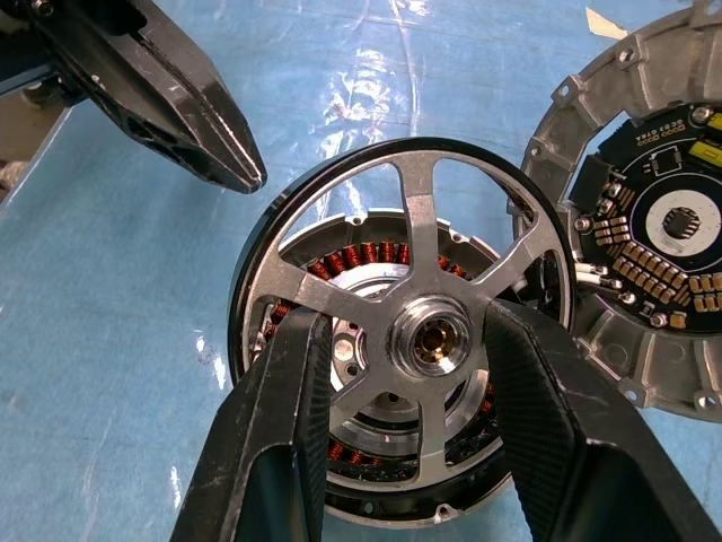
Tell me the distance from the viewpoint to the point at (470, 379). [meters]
Roughly 0.121 m.
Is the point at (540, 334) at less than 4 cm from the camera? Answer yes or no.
No.
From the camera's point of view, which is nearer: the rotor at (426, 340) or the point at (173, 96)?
I'd say the rotor at (426, 340).
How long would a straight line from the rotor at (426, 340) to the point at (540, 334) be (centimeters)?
2.6 cm or so.
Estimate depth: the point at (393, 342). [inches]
It's 3.6 in away.
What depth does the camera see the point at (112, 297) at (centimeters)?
It's 17.1 cm away.
